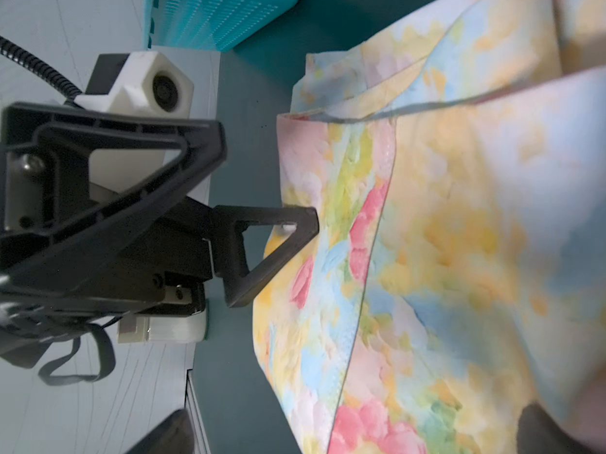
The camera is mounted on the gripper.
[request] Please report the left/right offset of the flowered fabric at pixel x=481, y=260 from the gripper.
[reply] Right 43 mm.
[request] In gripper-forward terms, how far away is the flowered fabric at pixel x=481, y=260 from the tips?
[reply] 30 mm.
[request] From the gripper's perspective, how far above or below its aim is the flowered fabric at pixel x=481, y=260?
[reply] Up 35 mm.
